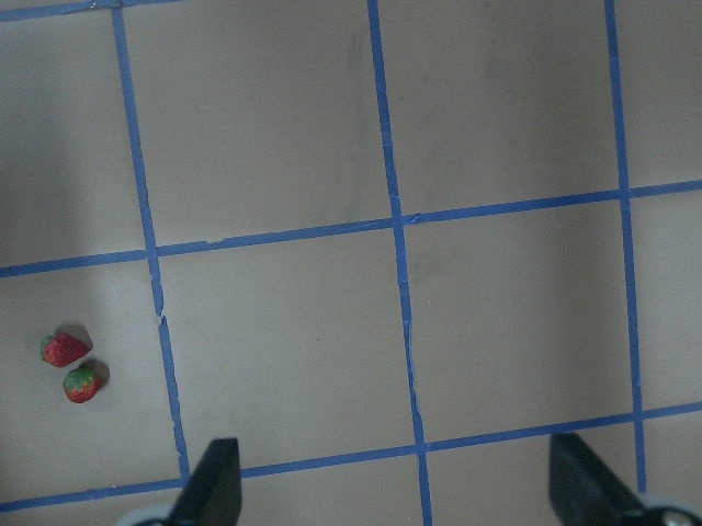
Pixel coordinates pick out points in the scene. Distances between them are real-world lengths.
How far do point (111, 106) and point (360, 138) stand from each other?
239mm

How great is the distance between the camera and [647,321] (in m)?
0.53

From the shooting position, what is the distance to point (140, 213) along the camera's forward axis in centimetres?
49.3

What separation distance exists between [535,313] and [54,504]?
529mm

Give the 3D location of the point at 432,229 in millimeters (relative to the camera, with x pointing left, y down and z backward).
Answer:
(-80, -36, -511)

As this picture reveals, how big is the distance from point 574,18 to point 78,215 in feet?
1.71

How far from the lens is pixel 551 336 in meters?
0.53

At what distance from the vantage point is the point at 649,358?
0.54 metres

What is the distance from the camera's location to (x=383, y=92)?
1.626 feet

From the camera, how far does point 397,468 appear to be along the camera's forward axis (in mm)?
533

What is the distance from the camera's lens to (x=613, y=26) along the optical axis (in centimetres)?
50.2

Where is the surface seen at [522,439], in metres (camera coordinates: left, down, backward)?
(-0.180, 0.185, -0.538)

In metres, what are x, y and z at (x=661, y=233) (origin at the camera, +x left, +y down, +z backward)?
(-0.320, -0.032, -0.525)

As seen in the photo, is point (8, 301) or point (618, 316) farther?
point (618, 316)

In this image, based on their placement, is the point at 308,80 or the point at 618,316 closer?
the point at 308,80

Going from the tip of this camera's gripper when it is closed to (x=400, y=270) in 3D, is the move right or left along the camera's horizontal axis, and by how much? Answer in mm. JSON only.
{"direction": "right", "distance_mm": 37}

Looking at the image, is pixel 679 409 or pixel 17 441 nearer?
pixel 17 441

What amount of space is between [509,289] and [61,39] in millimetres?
496

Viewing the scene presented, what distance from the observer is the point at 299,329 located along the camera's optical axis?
51.3 cm

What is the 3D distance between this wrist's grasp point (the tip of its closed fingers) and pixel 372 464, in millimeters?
399

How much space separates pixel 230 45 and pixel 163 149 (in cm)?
11.8

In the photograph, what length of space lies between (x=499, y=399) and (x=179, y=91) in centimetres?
44.5

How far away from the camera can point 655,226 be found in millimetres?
524

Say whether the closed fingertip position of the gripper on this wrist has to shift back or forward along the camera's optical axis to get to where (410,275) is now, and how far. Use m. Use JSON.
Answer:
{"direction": "forward", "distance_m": 0.354}

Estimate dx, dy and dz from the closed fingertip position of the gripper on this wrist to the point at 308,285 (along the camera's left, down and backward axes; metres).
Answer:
(0.056, -0.037, -0.349)
